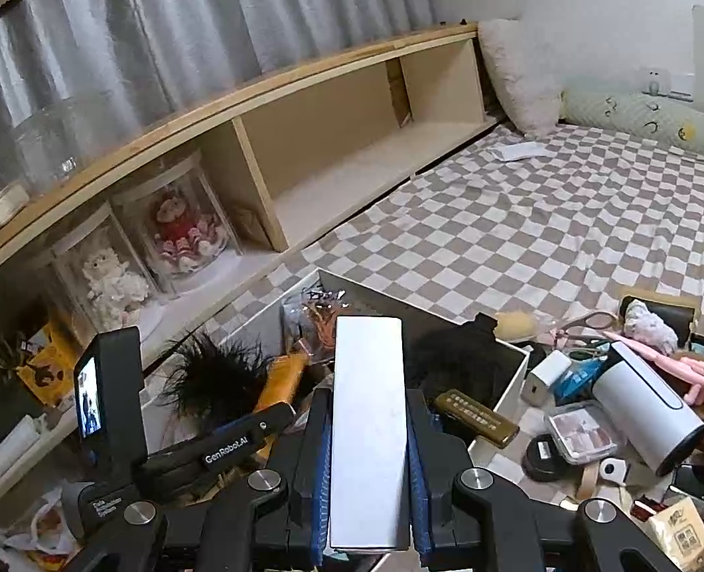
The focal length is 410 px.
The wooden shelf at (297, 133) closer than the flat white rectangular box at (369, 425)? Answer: no
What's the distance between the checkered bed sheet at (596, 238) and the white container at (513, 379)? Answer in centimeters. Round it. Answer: 43 centimeters
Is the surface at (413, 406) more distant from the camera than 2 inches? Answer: yes
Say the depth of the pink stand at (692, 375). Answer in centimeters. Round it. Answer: 28 centimeters
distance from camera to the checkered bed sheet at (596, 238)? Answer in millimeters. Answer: 598 millimeters
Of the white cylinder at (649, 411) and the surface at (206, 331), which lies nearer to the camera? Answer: the white cylinder at (649, 411)
